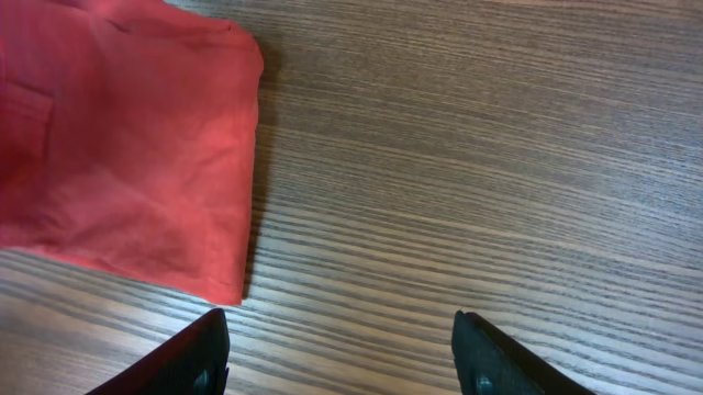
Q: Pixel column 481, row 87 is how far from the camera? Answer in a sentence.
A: Along the camera's viewing axis, pixel column 481, row 87 is 7.5 in out.
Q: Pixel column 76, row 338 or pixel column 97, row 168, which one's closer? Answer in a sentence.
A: From the camera's viewpoint, the closer of pixel column 97, row 168 and pixel column 76, row 338 is pixel column 97, row 168.
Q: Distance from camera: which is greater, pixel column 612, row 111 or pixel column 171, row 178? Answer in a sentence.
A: Of the pair pixel column 612, row 111 and pixel column 171, row 178, the one farther out is pixel column 171, row 178.
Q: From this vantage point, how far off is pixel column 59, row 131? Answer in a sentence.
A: The distance from the camera to pixel column 59, row 131 is 8.8 in.
